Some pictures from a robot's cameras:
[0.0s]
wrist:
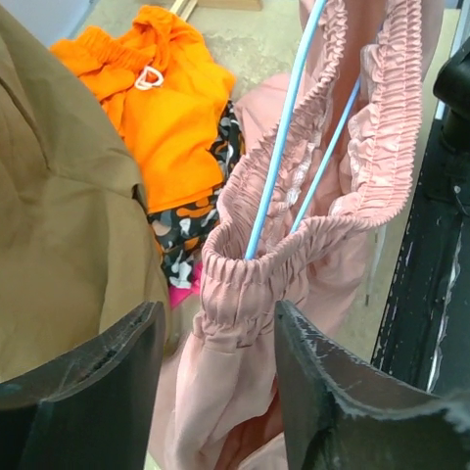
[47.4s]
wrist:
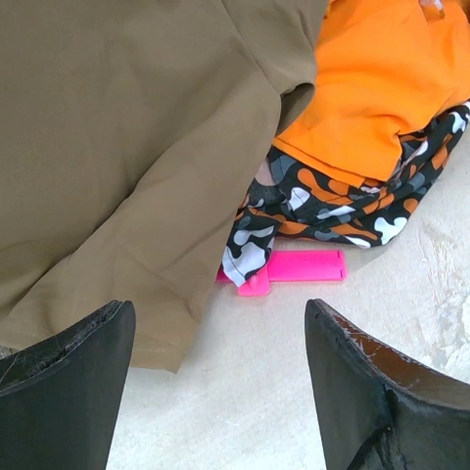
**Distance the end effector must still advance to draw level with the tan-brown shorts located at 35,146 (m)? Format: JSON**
{"estimate_m": 0.086}

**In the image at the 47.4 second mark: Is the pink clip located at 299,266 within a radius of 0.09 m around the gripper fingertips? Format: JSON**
{"estimate": false}

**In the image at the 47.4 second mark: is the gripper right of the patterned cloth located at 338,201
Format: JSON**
{"estimate": false}

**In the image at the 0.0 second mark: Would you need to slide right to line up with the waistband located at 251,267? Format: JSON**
{"estimate": true}

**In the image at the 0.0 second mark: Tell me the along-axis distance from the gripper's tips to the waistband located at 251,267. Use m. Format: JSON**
{"estimate_m": 0.019}

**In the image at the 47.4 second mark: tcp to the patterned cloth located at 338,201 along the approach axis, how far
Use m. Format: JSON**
{"estimate_m": 0.172}

